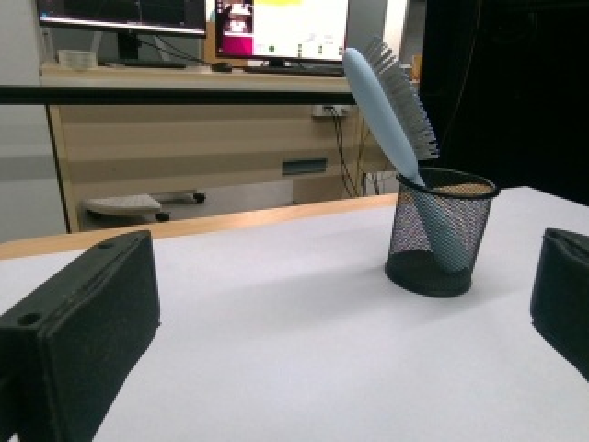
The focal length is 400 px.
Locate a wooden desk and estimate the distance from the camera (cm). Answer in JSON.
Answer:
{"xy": [186, 139], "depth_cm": 143.9}

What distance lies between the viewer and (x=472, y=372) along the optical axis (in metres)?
0.269

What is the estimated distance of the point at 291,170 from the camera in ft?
5.524

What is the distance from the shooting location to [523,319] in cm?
33.2

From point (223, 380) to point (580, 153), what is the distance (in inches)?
58.71

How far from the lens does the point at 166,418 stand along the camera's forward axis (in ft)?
0.735

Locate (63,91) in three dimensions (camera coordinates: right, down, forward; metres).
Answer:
(-0.544, -0.306, 0.944)

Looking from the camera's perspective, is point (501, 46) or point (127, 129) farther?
point (501, 46)

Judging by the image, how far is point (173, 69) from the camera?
4.838ft

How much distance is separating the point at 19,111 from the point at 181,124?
1.545ft

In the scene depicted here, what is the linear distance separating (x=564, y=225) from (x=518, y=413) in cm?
39.6

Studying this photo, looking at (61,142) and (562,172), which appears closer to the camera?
(61,142)

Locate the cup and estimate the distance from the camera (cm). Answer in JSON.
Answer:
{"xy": [440, 231], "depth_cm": 33.7}

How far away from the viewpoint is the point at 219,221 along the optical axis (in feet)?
1.780

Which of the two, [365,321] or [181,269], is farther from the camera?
[181,269]

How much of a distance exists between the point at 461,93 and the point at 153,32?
122.3 centimetres

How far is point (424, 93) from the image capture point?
4.913ft

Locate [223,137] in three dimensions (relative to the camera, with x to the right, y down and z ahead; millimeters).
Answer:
(-264, -313, 1496)

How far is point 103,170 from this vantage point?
135.7 centimetres
